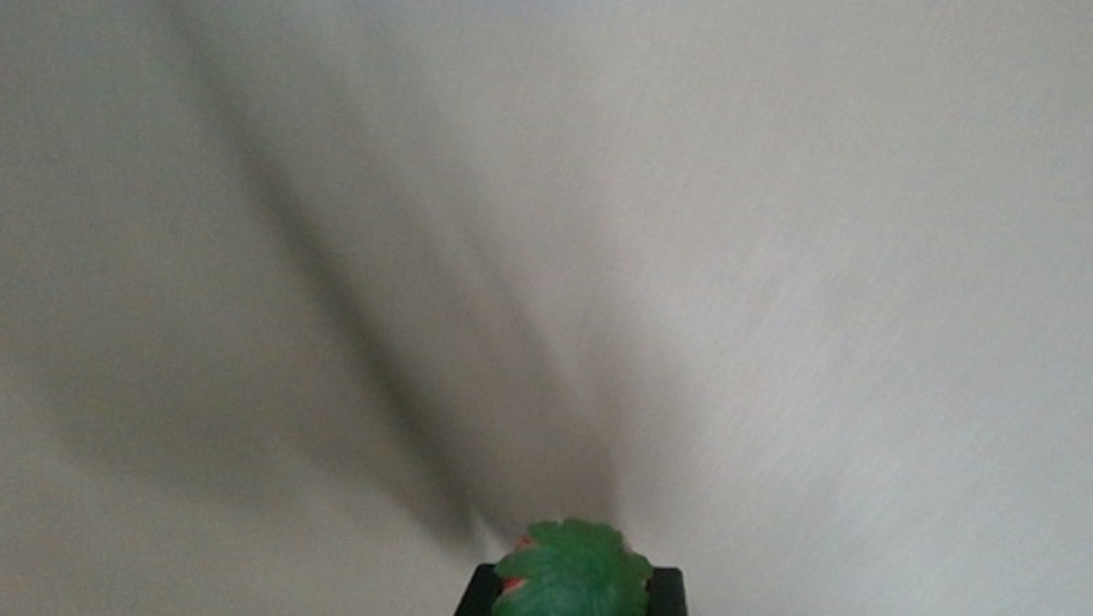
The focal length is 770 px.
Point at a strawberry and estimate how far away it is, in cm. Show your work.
Location: (567, 607)
Opposite edges: (498, 602), (646, 613)
Size in pixels = √((646 - 498)² + (613 - 602)²) = 148 px
Physical size ≈ 2.7 cm
Distance from the camera = focal length · physical size / size in pixels = 770 · 2.7 / 148 = 14.0 cm
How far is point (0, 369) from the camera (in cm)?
16.0
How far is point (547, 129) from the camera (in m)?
0.16
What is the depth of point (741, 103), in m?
0.16
